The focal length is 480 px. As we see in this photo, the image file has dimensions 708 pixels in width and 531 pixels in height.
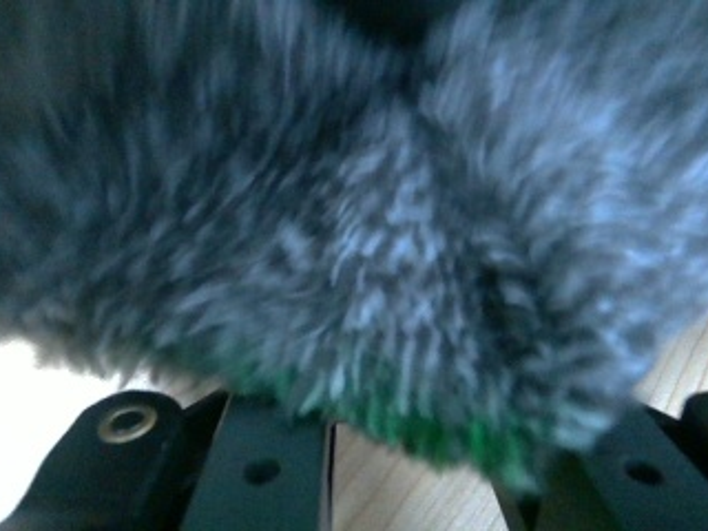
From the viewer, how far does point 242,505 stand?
0.049m

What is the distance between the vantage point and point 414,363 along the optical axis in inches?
2.78

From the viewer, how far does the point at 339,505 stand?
0.112 meters

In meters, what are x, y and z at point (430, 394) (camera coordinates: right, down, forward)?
(0.011, 0.019, 0.069)

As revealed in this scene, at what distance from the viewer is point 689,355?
0.153 meters

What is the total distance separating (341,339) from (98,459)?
0.035 meters

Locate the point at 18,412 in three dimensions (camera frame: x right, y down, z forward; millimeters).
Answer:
(-78, 34, 112)

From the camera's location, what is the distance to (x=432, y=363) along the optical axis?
0.070 meters

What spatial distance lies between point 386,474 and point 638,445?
0.072 meters

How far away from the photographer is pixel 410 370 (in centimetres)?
7.0

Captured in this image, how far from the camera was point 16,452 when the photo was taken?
10.7 cm

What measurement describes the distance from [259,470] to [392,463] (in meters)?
0.072

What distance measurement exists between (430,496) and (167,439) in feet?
0.259

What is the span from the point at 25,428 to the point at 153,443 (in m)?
0.075

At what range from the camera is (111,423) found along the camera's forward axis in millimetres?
62

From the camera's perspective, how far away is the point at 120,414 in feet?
0.210

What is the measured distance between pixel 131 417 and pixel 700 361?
167mm

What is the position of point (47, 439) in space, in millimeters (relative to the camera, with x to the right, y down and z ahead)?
(-70, 40, 110)
